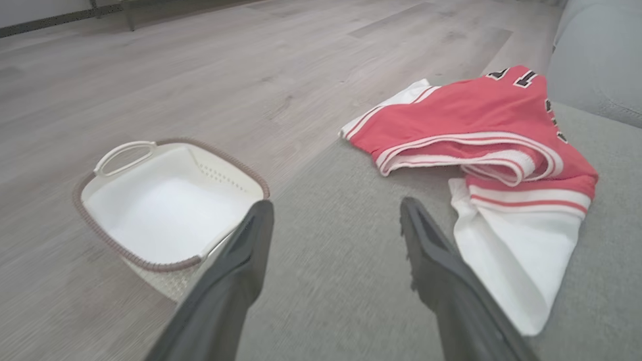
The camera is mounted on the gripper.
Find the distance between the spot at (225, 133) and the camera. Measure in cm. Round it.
Approximately 96 cm

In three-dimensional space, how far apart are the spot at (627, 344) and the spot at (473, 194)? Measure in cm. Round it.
Approximately 12 cm

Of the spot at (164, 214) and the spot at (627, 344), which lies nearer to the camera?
The spot at (627, 344)

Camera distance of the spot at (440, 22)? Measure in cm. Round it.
Approximately 205 cm

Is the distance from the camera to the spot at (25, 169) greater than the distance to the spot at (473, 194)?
Yes

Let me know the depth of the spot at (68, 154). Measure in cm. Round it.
Approximately 85 cm

